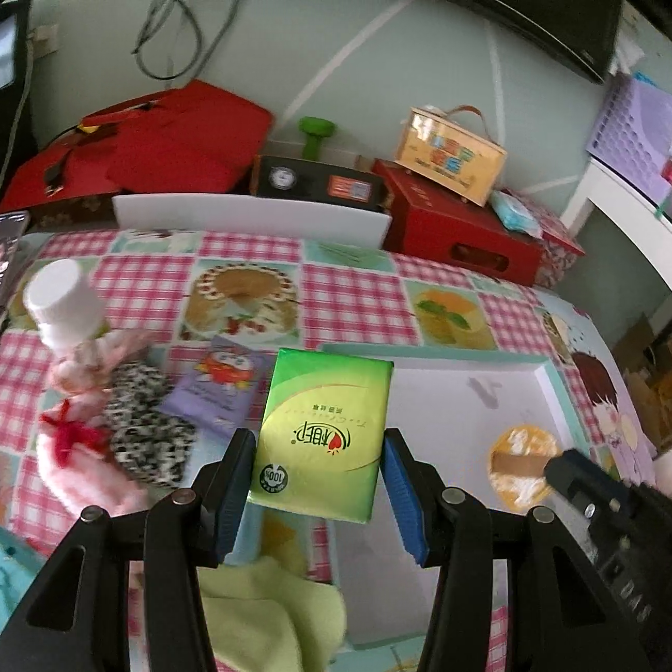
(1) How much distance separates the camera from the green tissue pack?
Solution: 112 millimeters
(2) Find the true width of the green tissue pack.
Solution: 45 millimeters
